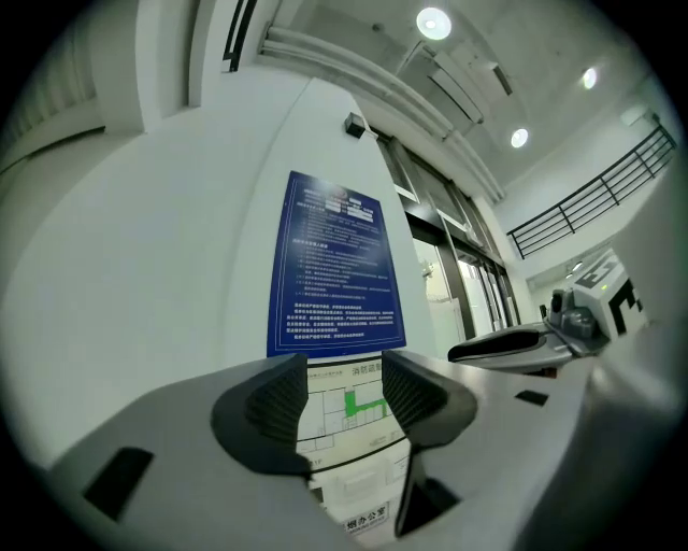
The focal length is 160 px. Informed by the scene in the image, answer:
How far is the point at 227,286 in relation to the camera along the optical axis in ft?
0.773

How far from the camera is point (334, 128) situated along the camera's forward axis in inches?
24.83

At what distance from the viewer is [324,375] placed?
25.1 cm

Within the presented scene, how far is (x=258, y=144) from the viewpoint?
15.18 inches

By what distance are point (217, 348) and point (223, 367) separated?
3.0cm

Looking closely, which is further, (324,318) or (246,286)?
(324,318)

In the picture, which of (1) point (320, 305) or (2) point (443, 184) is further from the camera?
(2) point (443, 184)

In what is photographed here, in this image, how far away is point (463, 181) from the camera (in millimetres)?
2888

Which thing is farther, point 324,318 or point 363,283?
point 363,283

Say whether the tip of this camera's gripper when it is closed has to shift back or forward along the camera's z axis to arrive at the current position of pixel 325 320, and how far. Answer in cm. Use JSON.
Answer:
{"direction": "forward", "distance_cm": 17.8}

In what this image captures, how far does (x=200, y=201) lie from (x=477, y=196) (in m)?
5.070

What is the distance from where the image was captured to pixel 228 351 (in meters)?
0.203

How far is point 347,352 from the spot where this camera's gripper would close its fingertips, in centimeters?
19.6

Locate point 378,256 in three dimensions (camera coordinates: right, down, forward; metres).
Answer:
(0.090, -0.047, 0.411)

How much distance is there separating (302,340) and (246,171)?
41.8 cm

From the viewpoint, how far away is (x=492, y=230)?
288.7cm

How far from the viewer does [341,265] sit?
34.7 centimetres

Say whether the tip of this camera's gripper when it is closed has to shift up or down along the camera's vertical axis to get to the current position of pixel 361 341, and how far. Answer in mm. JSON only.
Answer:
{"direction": "down", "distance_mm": 78}

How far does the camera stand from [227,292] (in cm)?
23.3

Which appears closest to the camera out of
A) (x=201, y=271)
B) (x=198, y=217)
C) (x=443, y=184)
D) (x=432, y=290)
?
(x=201, y=271)

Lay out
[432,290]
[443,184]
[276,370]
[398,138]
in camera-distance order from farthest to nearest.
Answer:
1. [443,184]
2. [398,138]
3. [432,290]
4. [276,370]

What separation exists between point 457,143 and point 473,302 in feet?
9.871

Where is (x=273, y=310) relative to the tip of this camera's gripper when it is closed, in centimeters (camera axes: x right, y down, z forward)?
(-12.5, 0.6, 14.5)

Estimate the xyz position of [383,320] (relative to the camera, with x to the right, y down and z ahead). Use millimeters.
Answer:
(86, 100, 345)

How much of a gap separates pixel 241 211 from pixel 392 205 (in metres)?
0.487

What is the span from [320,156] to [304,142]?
0.304 ft

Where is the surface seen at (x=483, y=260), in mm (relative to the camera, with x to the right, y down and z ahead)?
(1839, -182, 1758)
